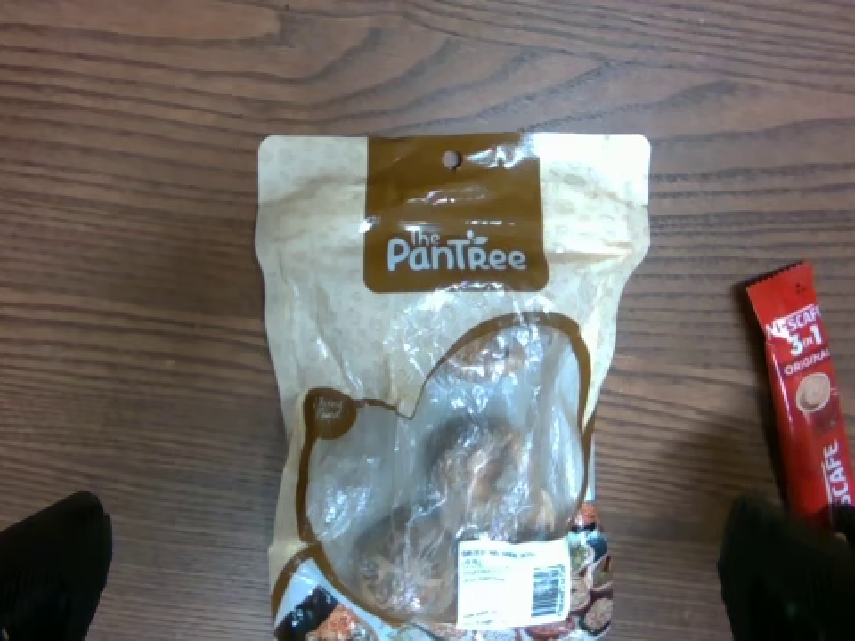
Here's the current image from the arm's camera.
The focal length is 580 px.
**Question:** With y measured upward from the image's bottom edge, is the y of the white sticker at 519,574 greater than the y of the snack pouch at 446,392?
**Answer:** No.

**Question:** If you read the image row by row starting at the bottom edge, which of the snack pouch at 446,392 or the white sticker at 519,574 comes up first?
**Answer:** The white sticker.

